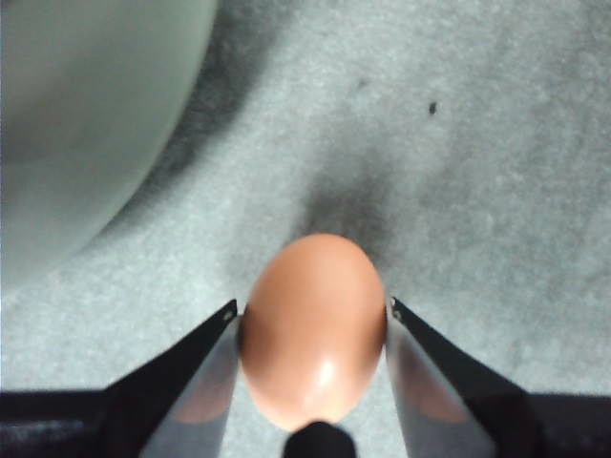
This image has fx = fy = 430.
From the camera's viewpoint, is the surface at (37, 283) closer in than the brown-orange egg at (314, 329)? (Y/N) N
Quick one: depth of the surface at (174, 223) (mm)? Approx. 158 mm
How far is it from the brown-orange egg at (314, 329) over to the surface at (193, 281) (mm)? Approx. 67 mm
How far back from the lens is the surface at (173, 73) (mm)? Approx. 118 mm
